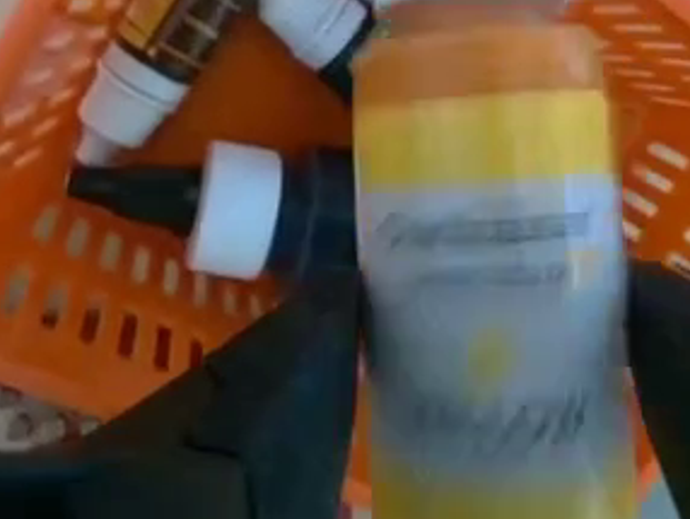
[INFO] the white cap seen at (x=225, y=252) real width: 1.5 cm
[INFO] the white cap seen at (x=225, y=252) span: 2.5 cm
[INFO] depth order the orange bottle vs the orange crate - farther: the orange crate
